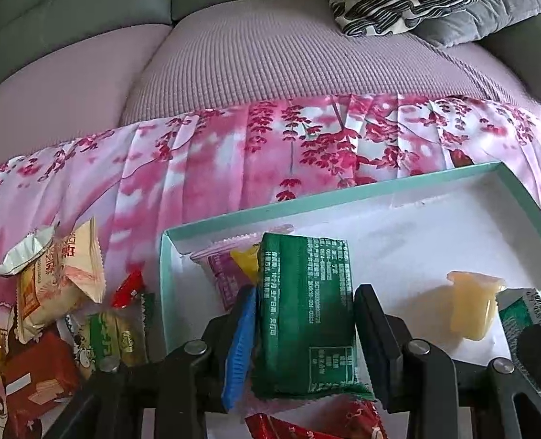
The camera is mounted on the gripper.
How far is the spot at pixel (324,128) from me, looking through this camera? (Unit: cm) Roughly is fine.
about 27 centimetres
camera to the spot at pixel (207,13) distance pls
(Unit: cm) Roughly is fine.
about 57 centimetres
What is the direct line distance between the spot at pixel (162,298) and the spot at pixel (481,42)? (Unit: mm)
about 711 millimetres
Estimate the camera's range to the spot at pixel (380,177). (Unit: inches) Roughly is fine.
about 9 inches
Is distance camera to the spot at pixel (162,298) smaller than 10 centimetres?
no
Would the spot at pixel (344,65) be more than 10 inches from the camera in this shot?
yes
